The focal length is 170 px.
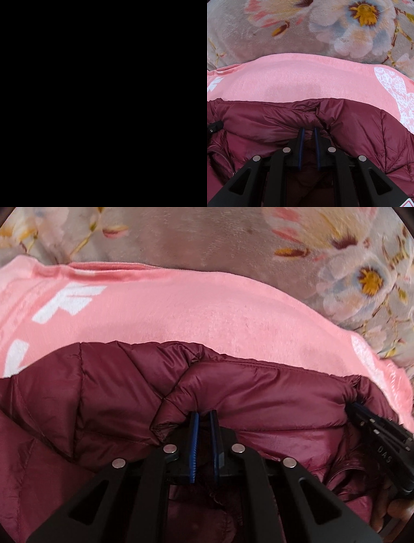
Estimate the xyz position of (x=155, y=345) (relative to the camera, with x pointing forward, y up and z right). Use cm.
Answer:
(11.9, 2.2, -3.8)

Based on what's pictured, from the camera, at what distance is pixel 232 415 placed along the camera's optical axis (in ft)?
0.366

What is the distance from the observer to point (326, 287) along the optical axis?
0.217 m

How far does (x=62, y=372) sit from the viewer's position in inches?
3.23

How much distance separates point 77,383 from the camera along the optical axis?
0.278 ft

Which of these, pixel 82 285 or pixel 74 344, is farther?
pixel 82 285

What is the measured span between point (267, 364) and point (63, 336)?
20.2cm

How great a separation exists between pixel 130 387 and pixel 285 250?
25.6 centimetres

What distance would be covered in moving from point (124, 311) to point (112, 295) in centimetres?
4.6

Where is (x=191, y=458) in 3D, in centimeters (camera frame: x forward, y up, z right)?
(7.4, -4.0, -0.7)

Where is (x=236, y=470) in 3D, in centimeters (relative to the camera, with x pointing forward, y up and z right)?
(6.7, -4.4, 1.4)

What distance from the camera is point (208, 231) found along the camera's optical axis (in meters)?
0.158

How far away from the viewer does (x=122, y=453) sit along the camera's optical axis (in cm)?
8.4

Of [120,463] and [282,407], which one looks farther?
[282,407]

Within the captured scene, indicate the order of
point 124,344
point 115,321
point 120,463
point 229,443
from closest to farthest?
point 120,463, point 229,443, point 124,344, point 115,321

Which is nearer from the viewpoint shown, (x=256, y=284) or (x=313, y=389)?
(x=313, y=389)

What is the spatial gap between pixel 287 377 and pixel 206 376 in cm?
6.5

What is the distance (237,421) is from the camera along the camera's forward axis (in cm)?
11.0

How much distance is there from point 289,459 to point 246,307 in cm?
16.7

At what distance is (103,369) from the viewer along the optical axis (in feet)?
0.311

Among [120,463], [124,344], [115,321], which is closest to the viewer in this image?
[120,463]

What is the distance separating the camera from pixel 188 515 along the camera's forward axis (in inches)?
2.94

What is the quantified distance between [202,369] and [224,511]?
0.325ft
